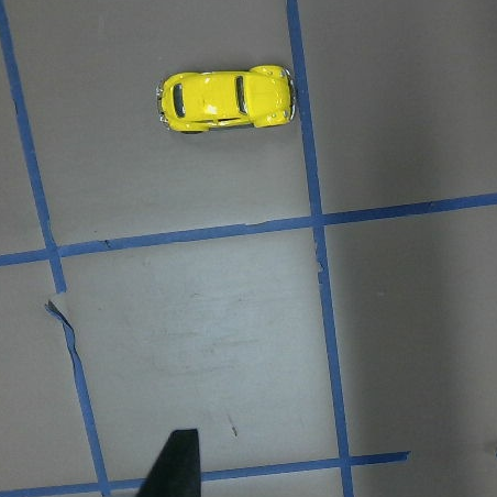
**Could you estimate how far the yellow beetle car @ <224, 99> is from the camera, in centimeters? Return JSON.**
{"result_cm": 40.8}

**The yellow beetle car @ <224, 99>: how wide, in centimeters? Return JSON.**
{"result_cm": 4.3}

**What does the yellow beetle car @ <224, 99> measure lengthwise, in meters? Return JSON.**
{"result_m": 0.111}

